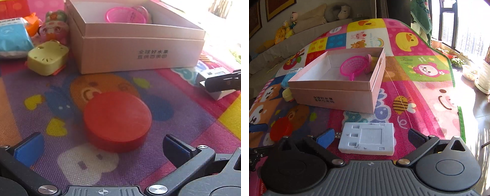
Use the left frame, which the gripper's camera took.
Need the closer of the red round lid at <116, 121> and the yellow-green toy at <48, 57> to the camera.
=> The red round lid.
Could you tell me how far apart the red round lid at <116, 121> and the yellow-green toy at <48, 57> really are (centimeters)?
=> Approx. 11.6cm.
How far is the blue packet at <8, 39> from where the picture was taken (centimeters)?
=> Approx. 21.3cm.
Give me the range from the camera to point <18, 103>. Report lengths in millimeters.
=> Approx. 177mm.
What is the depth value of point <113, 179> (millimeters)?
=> Approx. 136mm.
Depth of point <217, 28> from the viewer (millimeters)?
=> Approx. 1535mm.
